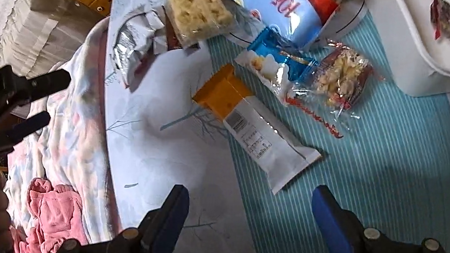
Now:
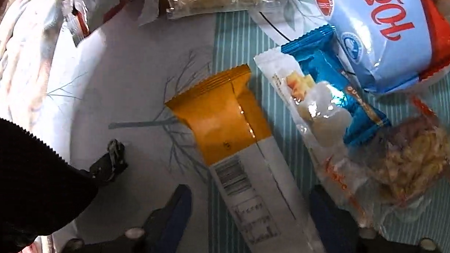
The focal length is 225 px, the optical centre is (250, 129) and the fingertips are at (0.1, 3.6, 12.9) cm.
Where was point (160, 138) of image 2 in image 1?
[194, 123]
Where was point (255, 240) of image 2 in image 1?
[258, 154]
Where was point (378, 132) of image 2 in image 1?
[311, 69]
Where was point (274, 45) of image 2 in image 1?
[243, 49]
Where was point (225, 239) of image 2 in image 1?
[246, 169]
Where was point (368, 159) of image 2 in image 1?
[309, 85]
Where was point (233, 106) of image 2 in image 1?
[227, 85]
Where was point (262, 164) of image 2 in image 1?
[250, 109]
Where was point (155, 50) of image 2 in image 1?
[178, 72]
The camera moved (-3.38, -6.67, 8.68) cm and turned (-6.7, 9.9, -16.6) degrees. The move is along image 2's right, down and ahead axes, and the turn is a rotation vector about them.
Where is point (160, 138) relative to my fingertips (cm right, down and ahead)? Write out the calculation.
Same point in image 1: (194, 123)
Lens distortion: small
With the camera's turn undone = (194, 123) rotated by (6.7, -9.9, 16.6) degrees = (158, 73)
Shift in y = 73 - 138 = -65 px
Pixels from centre = 73 - 129 = -56 px
Depth = (focal length × move down - pixels from centre × move ahead) / shift = (225 × (-6.67) - (-56) × 8.68) / (-65) = (-1500.75 - (-486.08)) / (-65) = -1014.67 / (-65) = 15.6 cm
Right of the camera ≈ -6.6 cm
Down from the camera ≈ 0.7 cm
From the fingertips = (right, down, depth) - fingertips = (-6.6, 0.7, 15.6) - (0.1, 3.6, 12.9) = (-6.7, -2.9, 2.7) cm
Between the fingers? no
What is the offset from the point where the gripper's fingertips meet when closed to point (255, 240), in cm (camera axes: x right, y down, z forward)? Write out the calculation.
Same point in image 1: (258, 154)
Lens distortion: too large to triangulate
Depth by eye ≈ 12.1 cm
Right of the camera ≈ 0.3 cm
Down from the camera ≈ 6.5 cm
From the fingertips = (right, down, depth) - fingertips = (0.3, 6.5, 12.1) - (0.1, 3.6, 12.9) = (0.2, 2.9, -0.8) cm
Between the fingers? no
